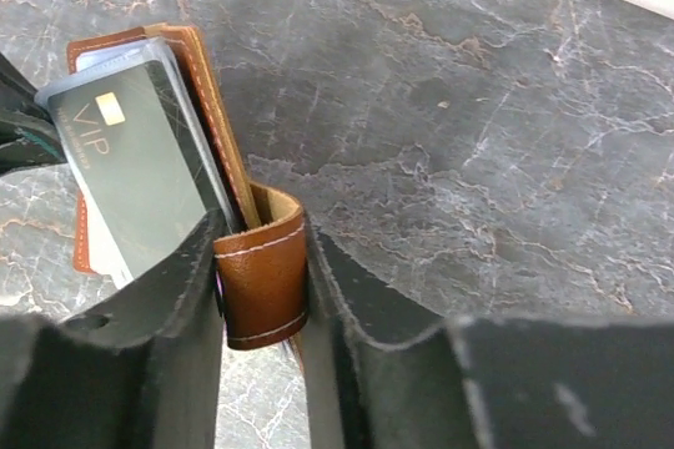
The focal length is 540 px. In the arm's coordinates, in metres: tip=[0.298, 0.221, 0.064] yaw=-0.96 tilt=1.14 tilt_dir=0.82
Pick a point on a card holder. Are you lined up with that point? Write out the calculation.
Card holder: pixel (260, 253)
Spot straight below the gripper: (325, 232)
Offset right in the image ≈ 0.016 m (measured parallel to the ground, though from here the point appears left of the landing spot)
Offset up in the image ≈ -0.010 m
Image right, in the arm's axes = (cos(yaw), sin(yaw)) = (cos(-0.96), sin(-0.96)) = (0.574, -0.819)
Image up, in the arm's axes = (-sin(yaw), cos(yaw)) = (0.819, 0.574)
Move = offset right × image right + offset up × image up = 0.016 × (0.574, -0.819) + (-0.010) × (0.819, 0.574) = (0.001, -0.019) m
New position = tip + move = (0.298, 0.221) + (0.001, -0.019) = (0.299, 0.202) m
Length of the move = √(0.001² + (-0.019)²) = 0.019 m
Lined up (within 0.02 m)? 0.019 < 0.02, so yes
